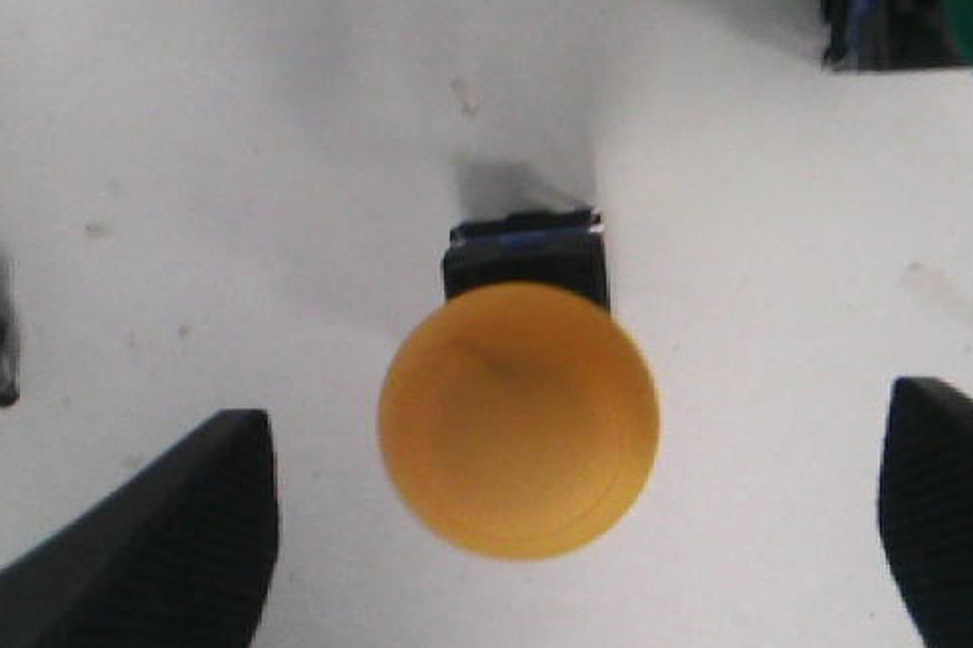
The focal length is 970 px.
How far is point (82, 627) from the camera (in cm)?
6.9
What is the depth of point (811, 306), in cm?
21.0
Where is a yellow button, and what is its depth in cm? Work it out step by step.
Location: (520, 409)
Edge pixels: (379, 421), (656, 421)
Apparent size = 656 − 379 = 277 px
Physical size ≈ 3.8 cm
Distance from the camera = focal length × physical size ÷ apparent size = 970 × 3.8 ÷ 277 = 13.3 cm
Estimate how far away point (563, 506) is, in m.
0.132
